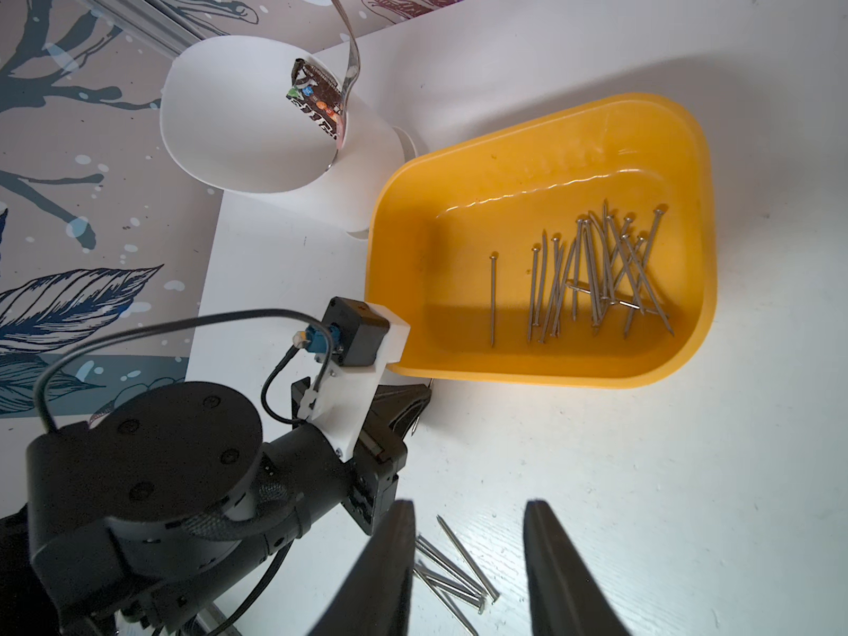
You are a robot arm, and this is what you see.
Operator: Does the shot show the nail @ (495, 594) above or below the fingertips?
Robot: below
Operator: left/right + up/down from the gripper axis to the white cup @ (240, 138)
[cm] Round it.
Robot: left by 20, up by 8
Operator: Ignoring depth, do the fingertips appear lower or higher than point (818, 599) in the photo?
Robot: higher
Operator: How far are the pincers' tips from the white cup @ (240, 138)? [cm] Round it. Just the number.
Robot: 35
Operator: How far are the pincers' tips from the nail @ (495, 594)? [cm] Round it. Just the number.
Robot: 24
